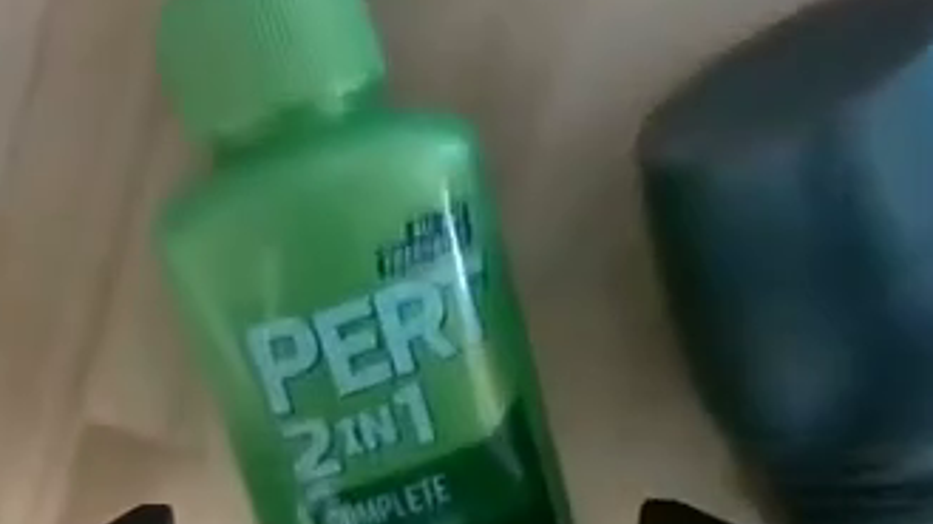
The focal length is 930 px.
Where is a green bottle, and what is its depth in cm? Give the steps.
Pixel: (387, 463)
Edges: (223, 422), (527, 329)
Apparent span = √((527 - 223)² + (422 - 329)²) = 318 px
Real span ≈ 3.2 cm
Distance from the camera = focal length × real span / apparent span = 930 × 3.2 / 318 = 9.4 cm
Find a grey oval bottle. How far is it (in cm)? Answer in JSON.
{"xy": [925, 318], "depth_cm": 8.4}
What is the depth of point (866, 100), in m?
0.081
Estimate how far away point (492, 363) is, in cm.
9.1
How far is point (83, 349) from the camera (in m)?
0.117
